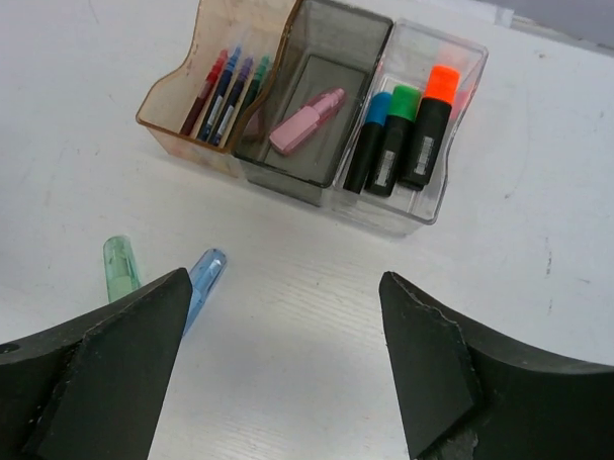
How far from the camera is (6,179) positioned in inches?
14.14

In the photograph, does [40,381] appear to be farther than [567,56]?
No

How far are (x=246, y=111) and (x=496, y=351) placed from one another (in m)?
0.278

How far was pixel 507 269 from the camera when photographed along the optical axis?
345 mm

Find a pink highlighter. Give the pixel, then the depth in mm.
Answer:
(308, 121), 358 mm

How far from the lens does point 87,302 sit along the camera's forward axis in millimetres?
333

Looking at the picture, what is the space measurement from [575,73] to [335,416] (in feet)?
1.306

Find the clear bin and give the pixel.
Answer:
[406,203]

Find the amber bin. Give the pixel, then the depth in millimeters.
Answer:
[174,95], 342 millimeters

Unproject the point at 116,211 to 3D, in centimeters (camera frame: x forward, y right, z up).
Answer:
(35.3, -17.1, 1.6)

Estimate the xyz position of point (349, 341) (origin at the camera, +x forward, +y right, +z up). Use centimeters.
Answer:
(32.8, 3.5, -9.2)

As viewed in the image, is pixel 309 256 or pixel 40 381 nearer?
pixel 40 381

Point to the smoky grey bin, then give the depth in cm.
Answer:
(356, 50), 37.3 cm

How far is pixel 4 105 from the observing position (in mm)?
378

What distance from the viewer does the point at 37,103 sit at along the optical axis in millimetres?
379

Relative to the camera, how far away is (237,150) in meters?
0.305

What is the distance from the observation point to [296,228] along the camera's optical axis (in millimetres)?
351

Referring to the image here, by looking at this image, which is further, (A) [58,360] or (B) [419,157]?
(B) [419,157]

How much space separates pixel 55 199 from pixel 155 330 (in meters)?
0.310

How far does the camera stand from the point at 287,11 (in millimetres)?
356

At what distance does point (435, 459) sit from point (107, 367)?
0.077m
